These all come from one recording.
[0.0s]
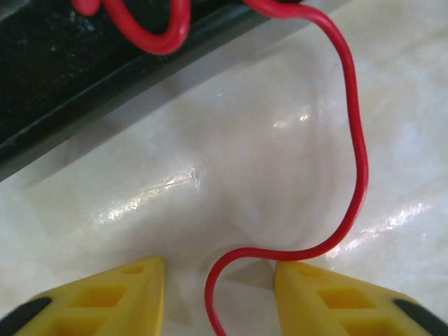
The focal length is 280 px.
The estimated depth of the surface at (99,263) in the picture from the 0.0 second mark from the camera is 9 cm.
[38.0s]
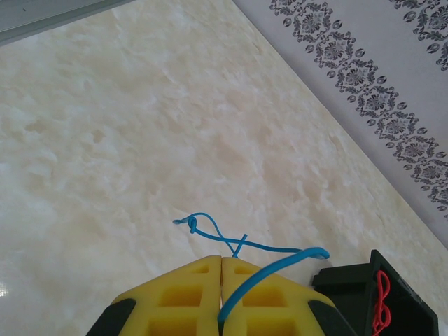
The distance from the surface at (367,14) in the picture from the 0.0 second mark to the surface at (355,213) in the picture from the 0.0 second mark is 6 cm.
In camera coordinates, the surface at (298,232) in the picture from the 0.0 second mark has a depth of 9 cm.
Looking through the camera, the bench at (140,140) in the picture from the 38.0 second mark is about 28 cm away.
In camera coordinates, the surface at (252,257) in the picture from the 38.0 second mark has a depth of 30 cm.
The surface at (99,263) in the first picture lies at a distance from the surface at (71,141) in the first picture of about 4 cm.
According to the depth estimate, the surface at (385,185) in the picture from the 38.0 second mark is 54 cm from the camera.
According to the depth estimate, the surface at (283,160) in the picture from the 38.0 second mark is 39 cm from the camera.
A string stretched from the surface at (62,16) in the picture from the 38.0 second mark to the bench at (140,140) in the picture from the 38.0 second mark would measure 16 cm.
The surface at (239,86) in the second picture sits 40 cm from the camera.
